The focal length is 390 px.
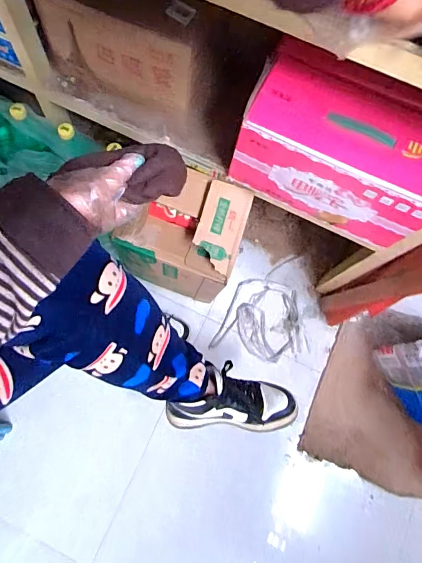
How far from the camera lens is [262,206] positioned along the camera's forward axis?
1.058m

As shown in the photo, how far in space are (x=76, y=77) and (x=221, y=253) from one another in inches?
16.78

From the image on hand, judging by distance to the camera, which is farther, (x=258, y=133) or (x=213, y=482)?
(x=213, y=482)

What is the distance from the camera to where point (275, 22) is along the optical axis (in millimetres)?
400

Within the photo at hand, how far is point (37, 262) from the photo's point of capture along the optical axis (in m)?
0.328

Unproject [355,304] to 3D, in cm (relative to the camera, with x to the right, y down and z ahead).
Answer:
(31.8, 4.8, 89.9)

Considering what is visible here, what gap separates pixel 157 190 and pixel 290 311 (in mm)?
697

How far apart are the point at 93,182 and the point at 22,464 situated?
81.2 cm

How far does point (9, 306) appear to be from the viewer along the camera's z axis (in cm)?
32.9

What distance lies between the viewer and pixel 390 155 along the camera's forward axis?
1.771ft

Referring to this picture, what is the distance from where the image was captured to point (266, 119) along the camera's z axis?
1.752 ft

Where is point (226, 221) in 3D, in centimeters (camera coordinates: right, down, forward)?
(2.6, -11.1, 70.1)

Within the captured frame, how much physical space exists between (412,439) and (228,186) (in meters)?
0.744

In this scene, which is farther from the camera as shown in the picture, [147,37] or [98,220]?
[147,37]

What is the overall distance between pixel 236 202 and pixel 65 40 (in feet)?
1.335

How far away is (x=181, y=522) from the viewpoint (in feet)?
3.589

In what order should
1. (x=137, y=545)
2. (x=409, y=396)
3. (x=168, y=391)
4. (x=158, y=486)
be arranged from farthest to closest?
(x=158, y=486), (x=137, y=545), (x=409, y=396), (x=168, y=391)

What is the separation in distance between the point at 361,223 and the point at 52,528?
2.797 ft

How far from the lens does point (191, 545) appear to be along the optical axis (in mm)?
1010

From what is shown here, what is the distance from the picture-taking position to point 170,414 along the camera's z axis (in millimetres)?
711

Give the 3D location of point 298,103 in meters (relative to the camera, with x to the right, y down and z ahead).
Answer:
(0.122, -0.254, 0.550)

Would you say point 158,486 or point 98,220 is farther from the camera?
point 158,486

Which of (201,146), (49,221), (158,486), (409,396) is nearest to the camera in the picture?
(49,221)
